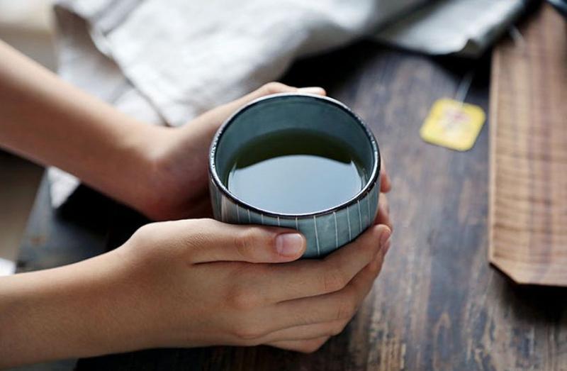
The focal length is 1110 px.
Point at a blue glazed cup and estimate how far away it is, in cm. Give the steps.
Location: (310, 118)
Endpoints: (223, 124), (375, 213)
Size in pixels = √((375 − 223)² + (213 − 124)²) = 176 px
Physical size ≈ 8.9 cm
Depth = focal length × physical size / size in pixels = 1110 × 8.9 / 176 = 56.1 cm
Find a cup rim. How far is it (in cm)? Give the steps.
Location: (293, 216)
Endpoints: (208, 156), (380, 162)
Size in pixels = √((380 − 208)² + (162 − 156)²) = 172 px
Physical size ≈ 8.3 cm
Depth = focal length × physical size / size in pixels = 1110 × 8.3 / 172 = 53.6 cm
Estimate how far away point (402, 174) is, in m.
0.687
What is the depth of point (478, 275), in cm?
63.7
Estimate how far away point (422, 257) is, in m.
0.646
